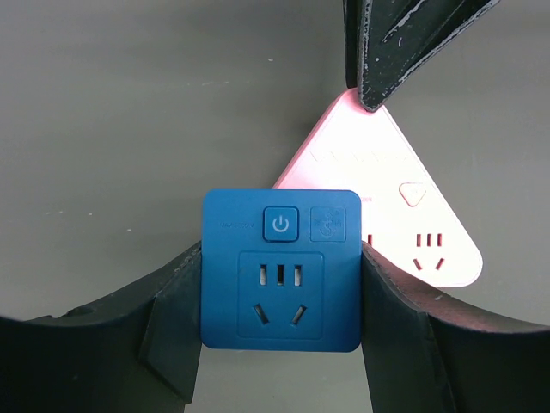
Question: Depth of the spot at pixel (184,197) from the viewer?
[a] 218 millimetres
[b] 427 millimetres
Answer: a

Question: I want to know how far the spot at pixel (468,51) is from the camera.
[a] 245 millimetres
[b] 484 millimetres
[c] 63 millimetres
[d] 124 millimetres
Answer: a

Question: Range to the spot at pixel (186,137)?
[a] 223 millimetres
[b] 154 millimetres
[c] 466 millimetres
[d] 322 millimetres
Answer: a

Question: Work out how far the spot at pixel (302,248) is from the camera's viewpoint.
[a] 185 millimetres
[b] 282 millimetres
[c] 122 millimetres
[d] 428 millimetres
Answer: c

